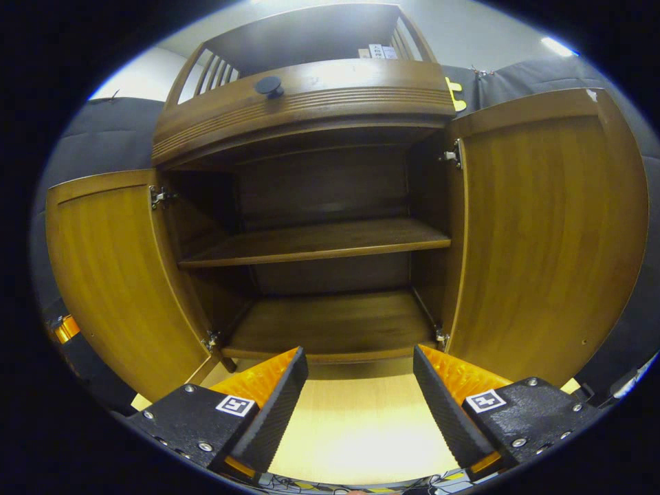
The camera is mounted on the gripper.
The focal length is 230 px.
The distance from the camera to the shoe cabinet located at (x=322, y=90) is 9.9 in.
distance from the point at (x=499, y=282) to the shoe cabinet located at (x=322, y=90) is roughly 15.4 in
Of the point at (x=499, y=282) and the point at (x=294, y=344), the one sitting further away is the point at (x=294, y=344).
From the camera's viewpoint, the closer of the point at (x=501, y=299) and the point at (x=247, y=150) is the point at (x=501, y=299).
